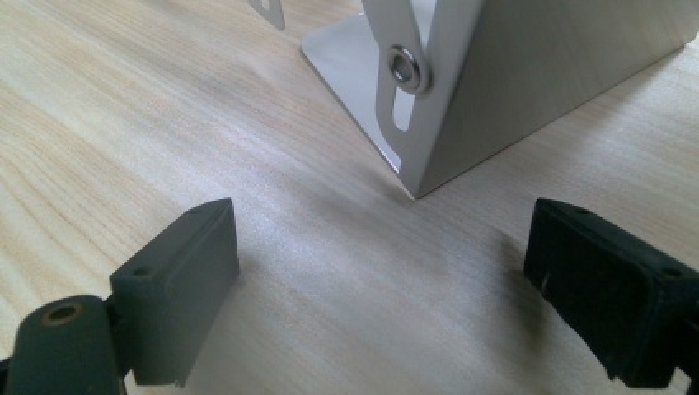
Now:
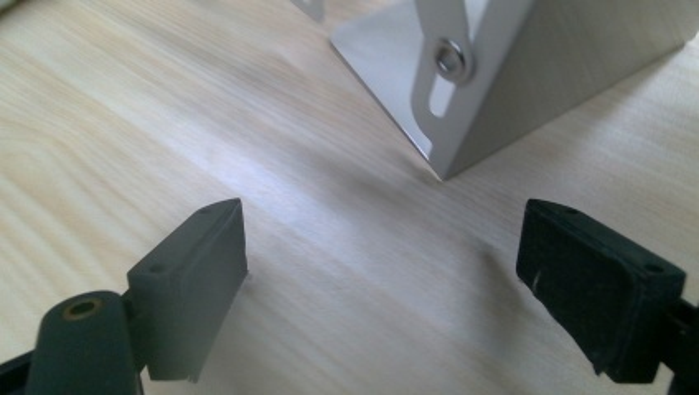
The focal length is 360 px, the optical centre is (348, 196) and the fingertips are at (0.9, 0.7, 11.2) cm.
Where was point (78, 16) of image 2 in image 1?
[41, 27]
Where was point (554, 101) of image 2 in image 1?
[540, 109]
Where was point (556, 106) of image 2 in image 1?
[542, 115]
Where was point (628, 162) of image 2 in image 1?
[624, 174]
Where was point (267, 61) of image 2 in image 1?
[234, 72]
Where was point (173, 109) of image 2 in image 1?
[130, 124]
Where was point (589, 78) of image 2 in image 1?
[578, 82]
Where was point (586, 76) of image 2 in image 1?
[574, 80]
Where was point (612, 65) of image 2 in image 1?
[603, 68]
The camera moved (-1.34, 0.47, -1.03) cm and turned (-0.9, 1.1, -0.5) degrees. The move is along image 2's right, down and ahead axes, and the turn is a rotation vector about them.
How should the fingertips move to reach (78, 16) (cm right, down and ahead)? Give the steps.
Same point in image 1: (41, 27)
Lens distortion: small
Corrected for the turn = (41, 27) rotated by (0.9, -1.1, 0.5) degrees = (28, 14)
Parallax in x = 28 − 78 = -50 px
Pixels from centre = 28 − 348 = -320 px
Depth = (focal length × move right − pixels from centre × move ahead) ÷ parallax = (360 × (-1.34) − (-320) × (-1.03)) ÷ (-50) = (-482.4 − 329.6) ÷ (-50) = -812 ÷ (-50) = 16.2 cm
Right of the camera ≈ -12.3 cm
Down from the camera ≈ -8.2 cm
Offset = (right, down, depth) − fingertips = (-12.3, -8.2, 16.2) − (0.9, 0.7, 11.2) = (-13.2, -8.9, 5.0) cm
Between the fingers? no
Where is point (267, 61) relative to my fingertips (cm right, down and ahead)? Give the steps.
Same point in image 1: (234, 72)
Lens distortion: small
Corrected for the turn = (234, 72) rotated by (0.9, -1.1, 0.5) degrees = (227, 64)
Parallax in x = 227 − 267 = -40 px
Pixels from centre = 227 − 348 = -121 px
Depth = (focal length × move right − pixels from centre × move ahead) ÷ parallax = (360 × (-1.34) − (-121) × (-1.03)) ÷ (-40) = (-482.4 − 124.63) ÷ (-40) = -607.03 ÷ (-40) = 15.2 cm
Right of the camera = (x − centre x) × depth ÷ focal length = (267 − 348) × 15.2 ÷ 360 = -3.4 cm
Down from the camera = (y − centre y) × depth ÷ focal length = (61 − 196) × 15.2 ÷ 360 = -5.7 cm
Offset = (right, down, depth) − fingertips = (-3.4, -5.7, 15.2) − (0.9, 0.7, 11.2) = (-4.3, -6.4, 4.0) cm
Between the fingers? no
